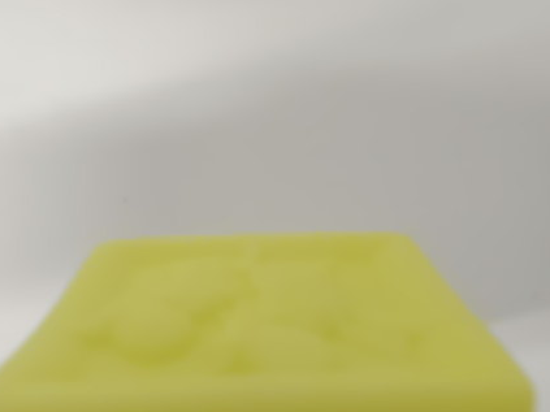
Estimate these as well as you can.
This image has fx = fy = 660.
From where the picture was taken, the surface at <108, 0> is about 15.4 centimetres away.
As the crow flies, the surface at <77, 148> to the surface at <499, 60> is 10.2 centimetres.
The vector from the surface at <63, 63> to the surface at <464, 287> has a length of 11.3 centimetres.
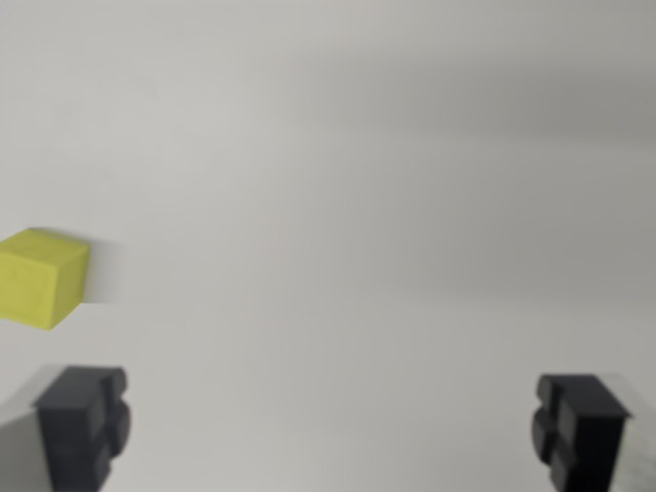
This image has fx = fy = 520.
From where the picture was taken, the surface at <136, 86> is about 39.6 centimetres away.
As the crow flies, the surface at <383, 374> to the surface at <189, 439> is 18.8 centimetres.
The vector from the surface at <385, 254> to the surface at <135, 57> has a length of 24.4 centimetres.
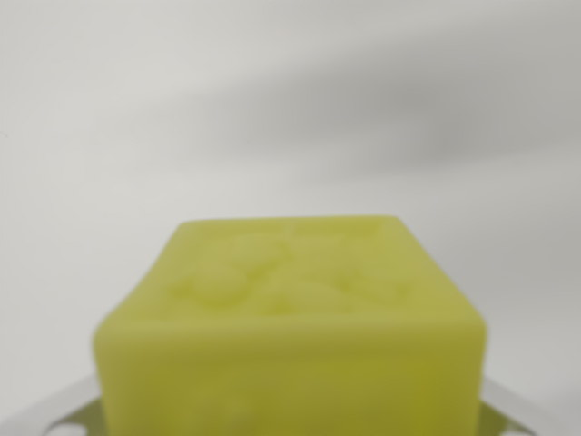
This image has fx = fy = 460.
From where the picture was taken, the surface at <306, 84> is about 28.7 centimetres away.
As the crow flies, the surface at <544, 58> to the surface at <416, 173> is 10.0 centimetres.
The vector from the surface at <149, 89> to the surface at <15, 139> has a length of 9.6 centimetres.
